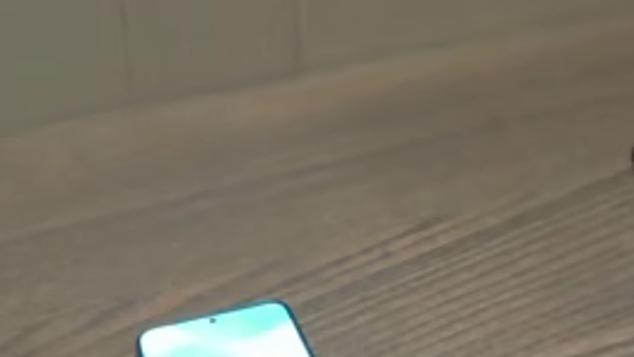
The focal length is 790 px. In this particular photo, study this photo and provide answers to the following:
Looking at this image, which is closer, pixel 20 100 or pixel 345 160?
pixel 345 160

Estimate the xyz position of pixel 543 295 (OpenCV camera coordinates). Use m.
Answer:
(0.112, 0.059, 0.402)

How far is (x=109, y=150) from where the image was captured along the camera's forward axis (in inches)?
21.89

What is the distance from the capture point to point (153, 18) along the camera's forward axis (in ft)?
1.994

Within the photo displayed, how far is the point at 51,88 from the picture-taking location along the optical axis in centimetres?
59.5

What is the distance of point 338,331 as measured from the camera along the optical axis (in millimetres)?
378

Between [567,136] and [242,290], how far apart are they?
27.4 centimetres

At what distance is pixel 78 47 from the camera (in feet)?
1.938

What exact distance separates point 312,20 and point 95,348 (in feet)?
1.256

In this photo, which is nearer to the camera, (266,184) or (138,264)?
(138,264)

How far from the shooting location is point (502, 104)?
60.6 centimetres

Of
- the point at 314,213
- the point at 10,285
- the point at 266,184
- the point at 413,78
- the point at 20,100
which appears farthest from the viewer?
the point at 413,78

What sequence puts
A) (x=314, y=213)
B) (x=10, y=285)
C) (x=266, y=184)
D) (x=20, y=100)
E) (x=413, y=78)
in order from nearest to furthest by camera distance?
(x=10, y=285) → (x=314, y=213) → (x=266, y=184) → (x=20, y=100) → (x=413, y=78)

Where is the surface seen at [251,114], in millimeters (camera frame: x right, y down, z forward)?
(-52, -49, 605)

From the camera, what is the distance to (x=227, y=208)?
18.91 inches

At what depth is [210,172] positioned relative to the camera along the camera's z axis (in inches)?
20.56

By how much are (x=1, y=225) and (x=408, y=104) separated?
0.312 metres

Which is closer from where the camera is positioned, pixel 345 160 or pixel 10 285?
pixel 10 285

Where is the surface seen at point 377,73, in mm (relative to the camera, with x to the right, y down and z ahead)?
(49, -89, 675)

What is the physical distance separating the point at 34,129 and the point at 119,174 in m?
0.117

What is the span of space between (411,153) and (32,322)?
27.4cm

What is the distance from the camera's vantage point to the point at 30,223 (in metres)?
0.470

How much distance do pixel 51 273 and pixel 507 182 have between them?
0.282m
